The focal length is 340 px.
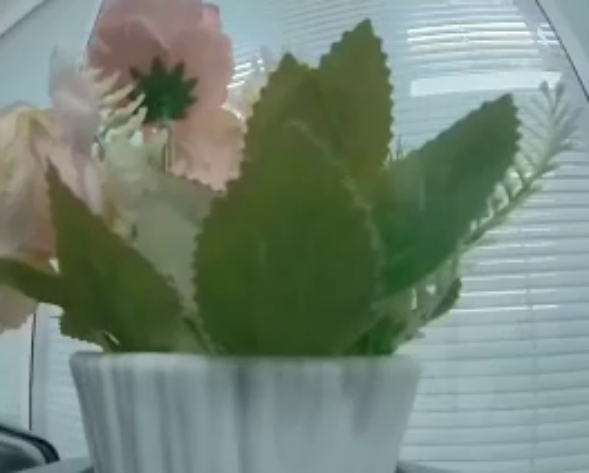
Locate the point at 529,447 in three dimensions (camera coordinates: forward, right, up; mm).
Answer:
(363, 328, -264)

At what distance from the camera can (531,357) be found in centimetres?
40.4

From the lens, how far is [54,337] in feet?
1.951

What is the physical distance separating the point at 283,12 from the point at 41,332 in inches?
35.91

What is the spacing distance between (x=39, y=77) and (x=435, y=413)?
1.420m

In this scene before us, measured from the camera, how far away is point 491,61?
0.558 metres

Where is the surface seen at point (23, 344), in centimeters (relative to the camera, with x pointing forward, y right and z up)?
(60.3, -62.5, -23.3)

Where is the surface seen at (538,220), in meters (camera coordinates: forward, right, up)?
(0.460, 0.358, 0.033)

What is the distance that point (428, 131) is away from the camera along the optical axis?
21.54 inches

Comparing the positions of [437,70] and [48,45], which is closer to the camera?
[437,70]

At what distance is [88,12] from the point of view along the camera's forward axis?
97.7 centimetres

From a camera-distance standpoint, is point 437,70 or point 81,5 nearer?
point 437,70

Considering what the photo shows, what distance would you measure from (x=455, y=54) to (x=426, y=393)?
0.573 meters

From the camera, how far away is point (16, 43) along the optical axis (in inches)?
43.74

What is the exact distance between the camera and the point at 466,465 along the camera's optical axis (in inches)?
14.81

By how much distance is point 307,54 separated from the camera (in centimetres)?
65.7

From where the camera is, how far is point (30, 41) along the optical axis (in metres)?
1.065

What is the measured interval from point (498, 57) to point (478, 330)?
0.478m

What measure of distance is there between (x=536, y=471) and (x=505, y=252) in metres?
0.305

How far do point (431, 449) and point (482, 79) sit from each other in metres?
0.591
